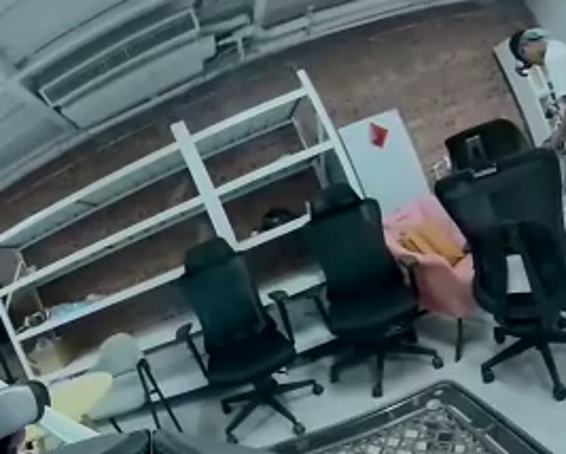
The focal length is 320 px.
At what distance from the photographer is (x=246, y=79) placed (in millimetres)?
2962

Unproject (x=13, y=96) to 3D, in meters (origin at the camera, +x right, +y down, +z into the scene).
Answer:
(-1.994, -1.162, 1.903)

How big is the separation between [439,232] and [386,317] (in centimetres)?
82.1

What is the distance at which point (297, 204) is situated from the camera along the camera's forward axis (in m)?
2.963

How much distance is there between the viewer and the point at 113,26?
1938 mm

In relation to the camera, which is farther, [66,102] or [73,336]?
[73,336]

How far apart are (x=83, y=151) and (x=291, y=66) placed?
2.110m

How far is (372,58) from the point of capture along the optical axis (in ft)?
10.511

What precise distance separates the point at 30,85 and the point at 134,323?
2.246 meters

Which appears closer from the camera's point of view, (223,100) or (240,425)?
(240,425)

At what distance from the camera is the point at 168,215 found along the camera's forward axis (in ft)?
7.019

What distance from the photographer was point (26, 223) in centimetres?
191.6

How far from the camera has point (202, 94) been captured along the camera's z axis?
287.6 centimetres

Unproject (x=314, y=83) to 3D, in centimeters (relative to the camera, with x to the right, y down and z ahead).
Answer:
(34.3, -131.8, 307.8)

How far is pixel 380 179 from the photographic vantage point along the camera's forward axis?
98.08 inches

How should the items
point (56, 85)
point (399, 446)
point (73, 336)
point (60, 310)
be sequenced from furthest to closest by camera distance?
point (73, 336) → point (60, 310) → point (56, 85) → point (399, 446)

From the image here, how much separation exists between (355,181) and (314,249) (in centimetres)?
58.8

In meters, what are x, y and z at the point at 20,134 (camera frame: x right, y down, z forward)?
(-2.383, -1.012, 2.364)

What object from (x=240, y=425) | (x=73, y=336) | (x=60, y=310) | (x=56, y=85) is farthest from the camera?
(x=73, y=336)

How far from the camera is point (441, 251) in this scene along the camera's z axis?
2.130 meters

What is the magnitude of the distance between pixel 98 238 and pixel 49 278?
630mm

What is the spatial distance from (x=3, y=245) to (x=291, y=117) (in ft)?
9.163

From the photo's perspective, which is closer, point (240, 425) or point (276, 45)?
point (240, 425)
